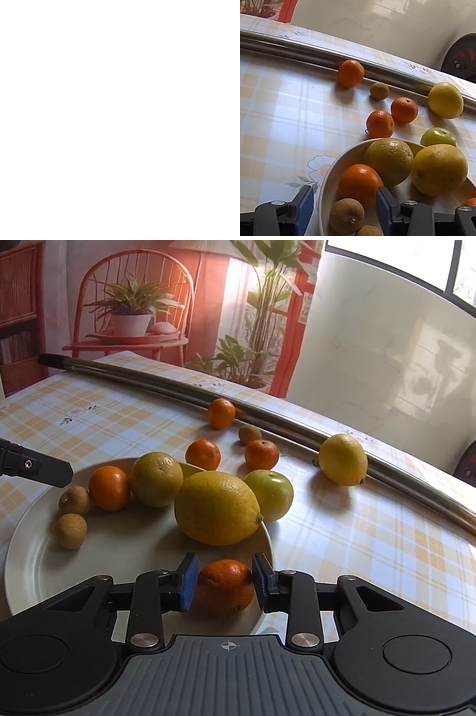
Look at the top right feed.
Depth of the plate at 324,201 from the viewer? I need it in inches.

7.5 in

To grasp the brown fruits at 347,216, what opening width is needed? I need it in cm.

2.7 cm

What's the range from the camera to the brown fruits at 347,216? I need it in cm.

18.1 cm

